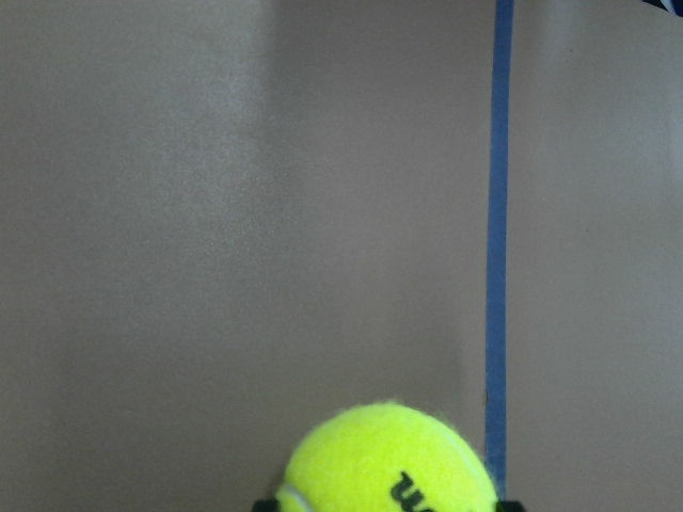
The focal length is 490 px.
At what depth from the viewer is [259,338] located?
183mm

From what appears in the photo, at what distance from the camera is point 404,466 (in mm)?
134

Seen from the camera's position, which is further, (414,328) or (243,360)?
(414,328)

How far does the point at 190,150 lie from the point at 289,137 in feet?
0.13

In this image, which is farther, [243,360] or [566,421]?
[566,421]

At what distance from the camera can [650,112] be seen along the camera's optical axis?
11.17 inches

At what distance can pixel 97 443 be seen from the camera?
159 millimetres

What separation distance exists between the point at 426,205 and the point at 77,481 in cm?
16.6

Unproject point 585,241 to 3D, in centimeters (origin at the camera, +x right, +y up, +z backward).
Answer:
(12.0, 0.6, -24.4)

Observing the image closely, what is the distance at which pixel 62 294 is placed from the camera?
166mm

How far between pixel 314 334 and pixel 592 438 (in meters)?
0.14

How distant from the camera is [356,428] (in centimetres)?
14.5

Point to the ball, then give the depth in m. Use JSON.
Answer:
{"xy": [391, 459], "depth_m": 0.136}

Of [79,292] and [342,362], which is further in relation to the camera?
[342,362]

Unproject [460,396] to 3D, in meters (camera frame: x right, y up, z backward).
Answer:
(0.048, -0.058, -0.202)

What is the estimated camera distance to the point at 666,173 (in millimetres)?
275

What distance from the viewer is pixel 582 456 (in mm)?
214

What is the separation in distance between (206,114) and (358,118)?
0.215 feet
